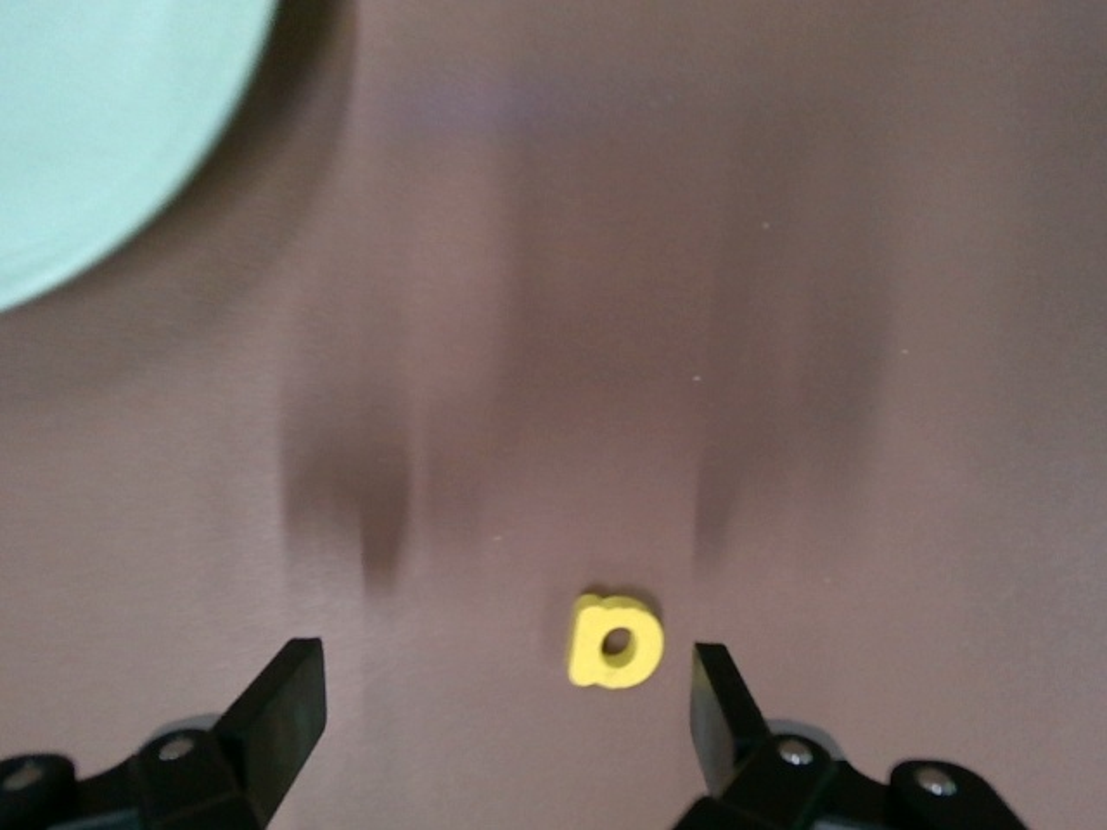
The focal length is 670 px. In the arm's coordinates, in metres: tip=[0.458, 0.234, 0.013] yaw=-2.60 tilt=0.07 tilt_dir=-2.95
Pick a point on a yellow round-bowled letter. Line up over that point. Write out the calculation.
Yellow round-bowled letter: pixel (614, 637)
Where the gripper would land: (512, 620)
Gap right in the picture ~ 0.029 m
Gap up in the picture ~ -0.007 m
Picture right, in the arm's axes = (cos(yaw), sin(yaw)) = (cos(-2.60), sin(-2.60)) = (-0.857, -0.516)
Picture up, in the arm's axes = (-sin(yaw), cos(yaw)) = (0.516, -0.857)
Move = gap right * picture right + gap up * picture up = 0.029 * (-0.857, -0.516) + (-0.007) * (0.516, -0.857) = (-0.028, -0.009) m
Goal = tip + move = (0.458, 0.234) + (-0.028, -0.009) = (0.430, 0.225) m
Distance to move = sqrt((-0.028)**2 + (-0.009)**2) = 0.029 m
Lined up to begin with (within 0.02 m)? 0.029 >= 0.02, so no
